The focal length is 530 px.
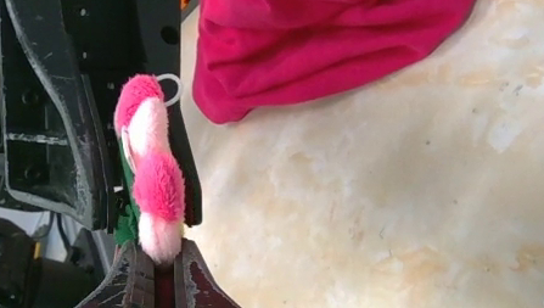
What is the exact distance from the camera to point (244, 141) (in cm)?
40.7

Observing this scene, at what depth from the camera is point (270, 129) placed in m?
0.39

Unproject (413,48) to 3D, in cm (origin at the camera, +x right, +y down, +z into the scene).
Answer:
(7.1, -5.4, 29.1)

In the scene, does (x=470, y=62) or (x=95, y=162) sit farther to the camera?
(x=470, y=62)

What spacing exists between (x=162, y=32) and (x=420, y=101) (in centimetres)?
14.6

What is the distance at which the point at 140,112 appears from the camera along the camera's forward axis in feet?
0.42

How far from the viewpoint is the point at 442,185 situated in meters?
0.26

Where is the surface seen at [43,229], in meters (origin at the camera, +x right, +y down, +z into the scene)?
(-0.337, 0.111, 0.732)

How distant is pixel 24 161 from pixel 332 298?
0.573 feet

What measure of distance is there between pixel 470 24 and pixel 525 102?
56mm

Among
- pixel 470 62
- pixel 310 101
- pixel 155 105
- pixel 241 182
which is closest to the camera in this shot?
pixel 155 105

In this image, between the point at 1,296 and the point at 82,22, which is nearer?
the point at 82,22

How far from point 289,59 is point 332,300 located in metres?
0.15

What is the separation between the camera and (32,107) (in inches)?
7.70

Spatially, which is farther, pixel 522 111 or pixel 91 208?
pixel 522 111

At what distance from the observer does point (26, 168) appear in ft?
0.64

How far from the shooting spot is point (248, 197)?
37.6 centimetres

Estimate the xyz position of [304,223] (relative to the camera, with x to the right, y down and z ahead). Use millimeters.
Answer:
(18, 42, 323)

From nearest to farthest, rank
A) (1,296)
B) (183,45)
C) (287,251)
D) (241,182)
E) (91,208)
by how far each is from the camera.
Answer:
(91,208), (287,251), (241,182), (1,296), (183,45)

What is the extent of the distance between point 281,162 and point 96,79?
0.633 feet

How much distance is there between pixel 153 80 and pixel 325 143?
0.20 metres

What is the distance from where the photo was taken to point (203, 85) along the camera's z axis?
0.42 meters

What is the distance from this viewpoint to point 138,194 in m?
0.12
